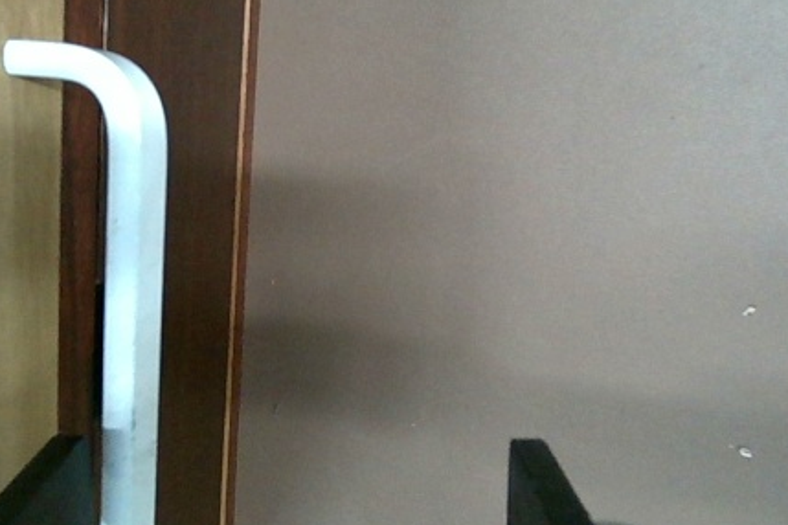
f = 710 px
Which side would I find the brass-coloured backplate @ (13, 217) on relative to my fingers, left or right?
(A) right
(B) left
(B) left
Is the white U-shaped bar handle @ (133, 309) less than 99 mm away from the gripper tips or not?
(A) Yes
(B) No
(A) Yes
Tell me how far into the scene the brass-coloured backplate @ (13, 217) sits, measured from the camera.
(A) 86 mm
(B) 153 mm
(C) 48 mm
(B) 153 mm
